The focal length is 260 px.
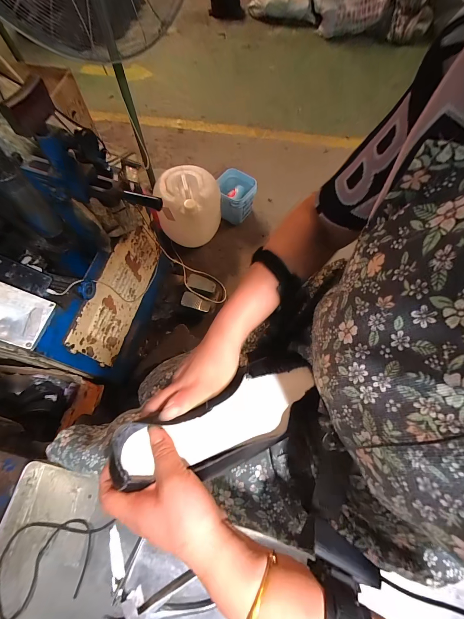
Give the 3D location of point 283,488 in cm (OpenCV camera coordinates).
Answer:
(6.6, 23.2, 34.2)

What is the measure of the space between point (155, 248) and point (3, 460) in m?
0.856

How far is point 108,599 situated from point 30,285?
692 mm

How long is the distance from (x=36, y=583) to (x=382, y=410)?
20.52 inches

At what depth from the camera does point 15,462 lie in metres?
0.494

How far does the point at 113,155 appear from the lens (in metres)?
0.769

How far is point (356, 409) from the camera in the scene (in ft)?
0.668

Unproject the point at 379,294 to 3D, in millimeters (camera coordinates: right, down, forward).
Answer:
(109, -11, 196)

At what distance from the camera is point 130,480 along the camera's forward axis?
10.11 inches

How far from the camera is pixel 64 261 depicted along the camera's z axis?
2.725ft

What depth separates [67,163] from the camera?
19.36 inches

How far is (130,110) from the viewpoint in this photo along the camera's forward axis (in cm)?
113.2

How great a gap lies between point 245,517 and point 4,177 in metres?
0.771

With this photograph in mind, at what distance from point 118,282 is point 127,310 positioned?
0.475ft

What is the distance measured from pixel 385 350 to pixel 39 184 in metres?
0.712

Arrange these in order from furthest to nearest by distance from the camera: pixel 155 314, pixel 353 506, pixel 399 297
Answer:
1. pixel 155 314
2. pixel 353 506
3. pixel 399 297

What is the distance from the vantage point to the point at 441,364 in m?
0.156

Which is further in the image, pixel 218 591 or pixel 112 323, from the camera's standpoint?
pixel 112 323

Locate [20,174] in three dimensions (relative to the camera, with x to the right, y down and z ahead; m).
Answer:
(-0.454, -0.291, 0.568)

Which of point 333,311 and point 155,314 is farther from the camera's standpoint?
point 155,314

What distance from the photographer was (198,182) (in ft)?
4.320

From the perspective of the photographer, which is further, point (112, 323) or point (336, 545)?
point (112, 323)

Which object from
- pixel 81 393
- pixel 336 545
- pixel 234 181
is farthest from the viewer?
pixel 234 181
